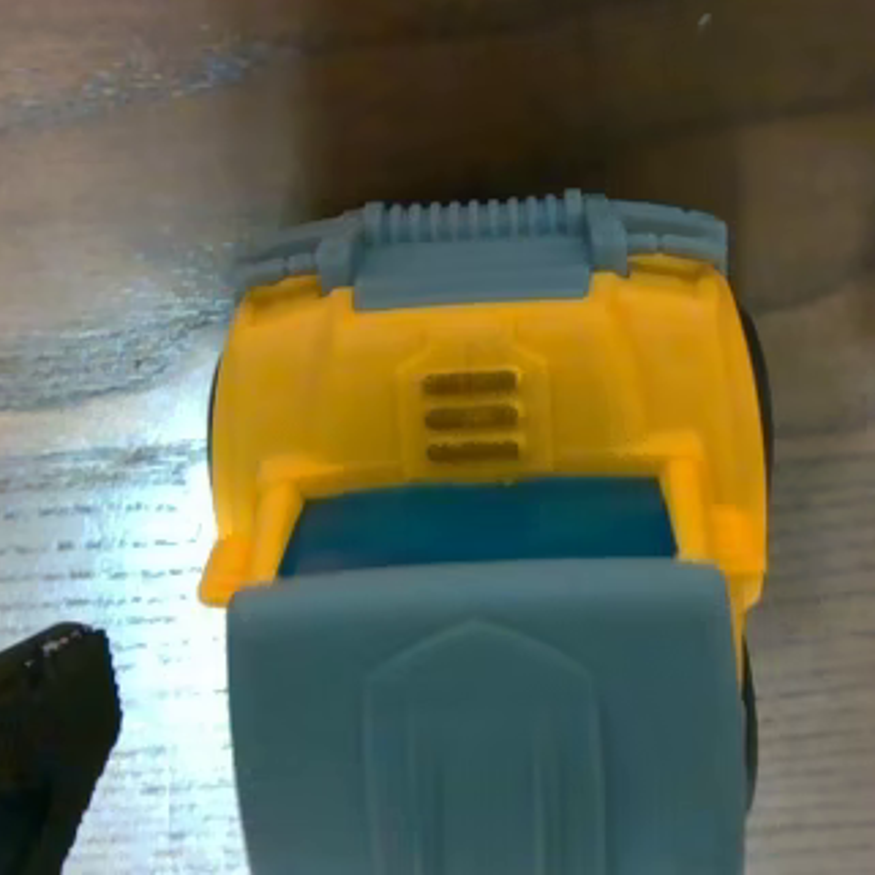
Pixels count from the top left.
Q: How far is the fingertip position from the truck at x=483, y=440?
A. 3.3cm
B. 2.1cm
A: A
